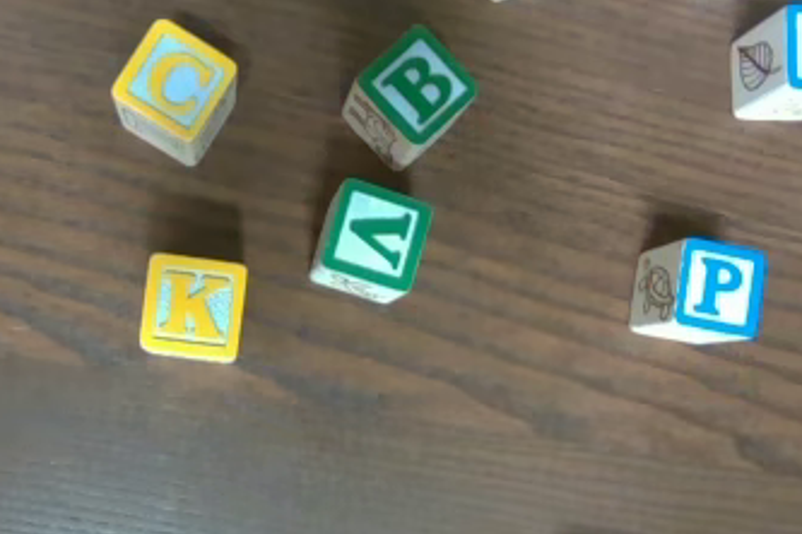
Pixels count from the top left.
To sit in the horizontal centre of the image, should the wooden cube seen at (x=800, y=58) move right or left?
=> Left.
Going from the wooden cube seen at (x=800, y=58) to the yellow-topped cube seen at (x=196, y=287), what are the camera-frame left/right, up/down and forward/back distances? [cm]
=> 20.4 centimetres left, 8.2 centimetres down, 2.5 centimetres back.
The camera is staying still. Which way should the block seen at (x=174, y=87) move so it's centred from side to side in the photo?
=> Right.
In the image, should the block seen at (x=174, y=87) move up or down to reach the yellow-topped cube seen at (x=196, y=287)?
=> Down.
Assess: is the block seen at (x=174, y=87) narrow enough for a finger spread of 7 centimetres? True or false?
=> True.
